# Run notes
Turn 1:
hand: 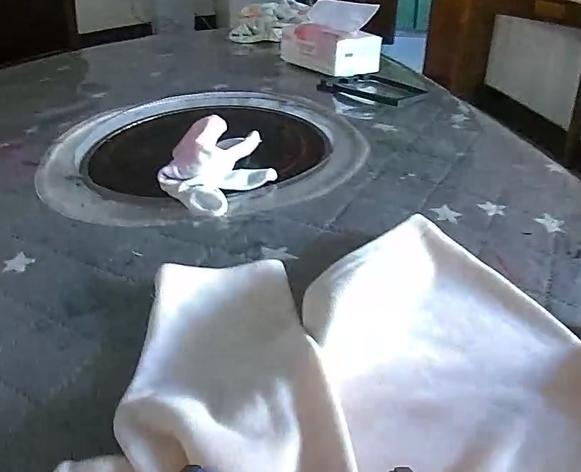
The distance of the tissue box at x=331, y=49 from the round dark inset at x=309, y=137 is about 214 millimeters.
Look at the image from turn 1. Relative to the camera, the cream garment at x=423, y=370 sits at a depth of 244 millimeters.
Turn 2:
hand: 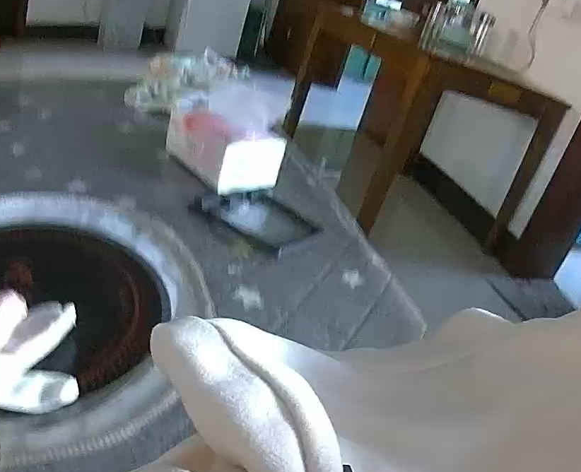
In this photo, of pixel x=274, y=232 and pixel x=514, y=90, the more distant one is pixel x=514, y=90.
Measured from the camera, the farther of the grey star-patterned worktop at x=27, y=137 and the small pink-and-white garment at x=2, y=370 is the grey star-patterned worktop.
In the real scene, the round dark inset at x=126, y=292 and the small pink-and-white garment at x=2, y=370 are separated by 133 millimeters, point to point.
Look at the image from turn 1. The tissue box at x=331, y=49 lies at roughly 652 millimeters from the camera.
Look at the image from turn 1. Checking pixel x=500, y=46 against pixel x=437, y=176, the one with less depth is pixel x=437, y=176.
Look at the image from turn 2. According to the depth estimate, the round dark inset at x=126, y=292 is 388 millimeters from the camera.
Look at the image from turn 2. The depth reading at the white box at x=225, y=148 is 532 millimeters.
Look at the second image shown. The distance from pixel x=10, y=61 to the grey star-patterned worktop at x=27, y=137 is 2936 millimeters.
